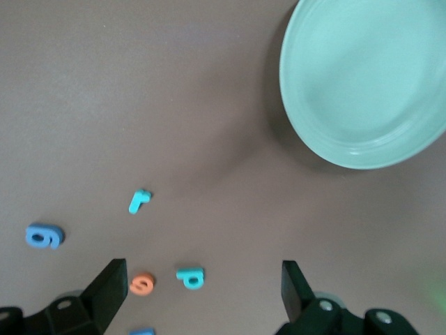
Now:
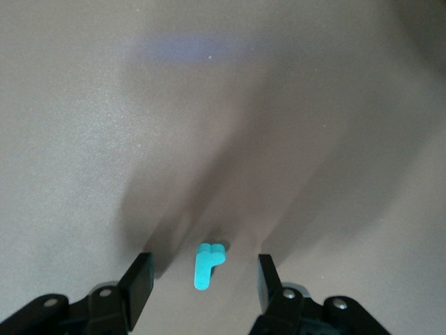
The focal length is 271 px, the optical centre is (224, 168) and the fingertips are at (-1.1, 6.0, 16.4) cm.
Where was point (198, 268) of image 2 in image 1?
[132, 201]
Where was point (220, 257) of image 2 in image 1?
[147, 198]
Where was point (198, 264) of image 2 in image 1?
[133, 199]
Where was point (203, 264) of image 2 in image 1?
[136, 199]
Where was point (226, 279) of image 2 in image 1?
[147, 211]
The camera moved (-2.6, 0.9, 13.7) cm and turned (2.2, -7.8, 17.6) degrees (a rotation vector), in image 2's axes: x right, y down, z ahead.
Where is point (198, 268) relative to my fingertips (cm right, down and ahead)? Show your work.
Same point in image 1: (132, 201)
Lens distortion: small
With the camera's turn undone = (132, 201) rotated by (-2.2, 7.8, -17.6) degrees = (186, 230)
Shift in y = 230 - 268 = -38 px
Pixels from centre = 230 - 168 = 62 px
Depth = (focal length * move down - pixels from centre * move ahead) / shift = (271 * 0.9 - 62 * 13.7) / (-38) = (243.9 - 849.4) / (-38) = -605.5 / (-38) = 15.9 cm
Right of the camera = (x - centre x) * depth / focal length = (198 - 224) * 15.9 / 271 = -1.5 cm
Down from the camera = (y - centre y) * depth / focal length = (268 - 168) * 15.9 / 271 = 5.9 cm
From the fingertips = (right, down, depth) - fingertips = (-1.5, 5.9, 15.9) - (-1.1, 6.0, 16.4) = (-0.4, -0.1, -0.5) cm
Is that point where the fingertips would close? yes
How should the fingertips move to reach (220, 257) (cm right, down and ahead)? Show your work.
Same point in image 1: (147, 198)
Lens distortion: small
With the camera's turn undone = (147, 198) rotated by (-2.2, 7.8, -17.6) degrees = (199, 223)
Shift in y = 223 - 257 = -34 px
Pixels from centre = 223 - 168 = 55 px
Depth = (focal length * move down - pixels from centre * move ahead) / shift = (271 * 0.9 - 55 * 13.7) / (-34) = (243.9 - 753.5) / (-34) = -509.6 / (-34) = 15.0 cm
Right of the camera = (x - centre x) * depth / focal length = (220 - 224) * 15.0 / 271 = -0.2 cm
Down from the camera = (y - centre y) * depth / focal length = (257 - 168) * 15.0 / 271 = 4.9 cm
From the fingertips = (right, down, depth) - fingertips = (-0.2, 4.9, 15.0) - (-1.1, 6.0, 16.4) = (0.9, -1.1, -1.4) cm
Is that point where the fingertips would close? maybe
